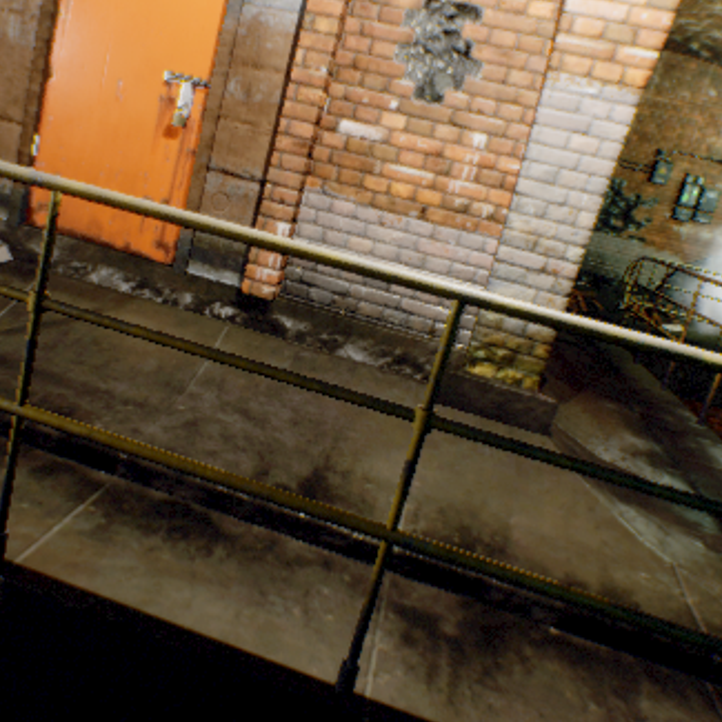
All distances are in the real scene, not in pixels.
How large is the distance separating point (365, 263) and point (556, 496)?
7.25 ft

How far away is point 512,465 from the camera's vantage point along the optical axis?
12.6 feet

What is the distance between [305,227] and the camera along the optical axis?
423cm

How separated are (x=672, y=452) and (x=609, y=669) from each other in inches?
138

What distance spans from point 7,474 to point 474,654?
1755mm

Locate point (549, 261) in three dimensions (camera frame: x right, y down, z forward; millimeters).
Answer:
(998, -551, 3923)

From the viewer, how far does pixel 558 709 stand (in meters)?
2.55

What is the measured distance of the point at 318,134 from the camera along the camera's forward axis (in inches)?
161

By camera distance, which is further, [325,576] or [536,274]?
[536,274]

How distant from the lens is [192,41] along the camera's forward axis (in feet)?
13.1

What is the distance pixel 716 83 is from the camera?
12.8 m

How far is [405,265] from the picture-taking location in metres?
4.21

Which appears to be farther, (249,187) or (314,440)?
(249,187)

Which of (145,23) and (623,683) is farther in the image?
(145,23)

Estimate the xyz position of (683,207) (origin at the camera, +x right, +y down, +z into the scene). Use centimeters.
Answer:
(575, -282, 1332)

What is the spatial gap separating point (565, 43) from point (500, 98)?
437 mm

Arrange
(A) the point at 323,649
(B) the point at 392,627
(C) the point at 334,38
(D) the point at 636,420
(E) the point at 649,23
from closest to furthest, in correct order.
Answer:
(A) the point at 323,649
(B) the point at 392,627
(E) the point at 649,23
(C) the point at 334,38
(D) the point at 636,420

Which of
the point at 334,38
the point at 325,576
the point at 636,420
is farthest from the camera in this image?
the point at 636,420

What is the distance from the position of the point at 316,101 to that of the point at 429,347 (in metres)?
1.55

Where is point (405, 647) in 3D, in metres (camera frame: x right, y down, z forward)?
(0.14, 1.00, 2.61)

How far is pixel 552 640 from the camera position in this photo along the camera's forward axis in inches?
115

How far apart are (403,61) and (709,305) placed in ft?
37.4

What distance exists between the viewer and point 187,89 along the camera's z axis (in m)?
4.02
